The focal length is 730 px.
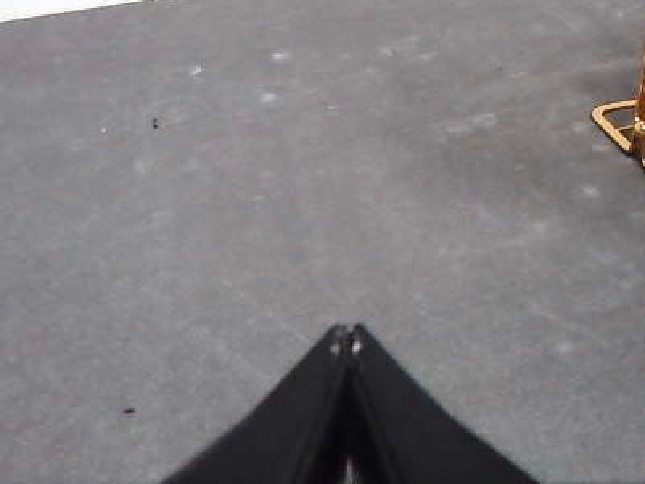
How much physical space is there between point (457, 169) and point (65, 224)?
0.214 m

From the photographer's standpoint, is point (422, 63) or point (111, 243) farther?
point (422, 63)

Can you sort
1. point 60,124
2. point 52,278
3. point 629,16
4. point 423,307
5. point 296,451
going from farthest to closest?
point 629,16 → point 60,124 → point 52,278 → point 423,307 → point 296,451

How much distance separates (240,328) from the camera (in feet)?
1.039

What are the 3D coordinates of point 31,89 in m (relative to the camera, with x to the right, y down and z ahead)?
(-0.217, -0.115, 0.550)

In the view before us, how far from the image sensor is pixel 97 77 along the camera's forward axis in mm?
554

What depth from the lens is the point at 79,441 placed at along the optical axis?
279mm

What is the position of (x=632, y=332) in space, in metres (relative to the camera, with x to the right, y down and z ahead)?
(0.122, 0.035, 0.287)

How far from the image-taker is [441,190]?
382 millimetres

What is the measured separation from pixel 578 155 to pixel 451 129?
0.251 feet

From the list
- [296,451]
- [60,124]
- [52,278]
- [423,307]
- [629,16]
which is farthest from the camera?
[629,16]

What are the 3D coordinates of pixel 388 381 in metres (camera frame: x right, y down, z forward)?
(0.010, 0.020, 0.106)

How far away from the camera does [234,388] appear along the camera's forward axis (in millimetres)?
290

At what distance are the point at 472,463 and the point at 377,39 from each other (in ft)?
1.664

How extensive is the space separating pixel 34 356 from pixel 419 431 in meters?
0.265

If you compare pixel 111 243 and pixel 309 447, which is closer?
pixel 309 447

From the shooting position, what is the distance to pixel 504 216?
14.07 inches

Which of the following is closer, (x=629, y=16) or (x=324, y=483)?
(x=324, y=483)

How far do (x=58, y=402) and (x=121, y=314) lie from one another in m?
0.050

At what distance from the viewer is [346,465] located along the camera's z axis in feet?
0.413

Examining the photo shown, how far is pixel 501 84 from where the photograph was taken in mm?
472

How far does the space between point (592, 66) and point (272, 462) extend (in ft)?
1.494

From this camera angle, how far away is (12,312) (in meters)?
0.343
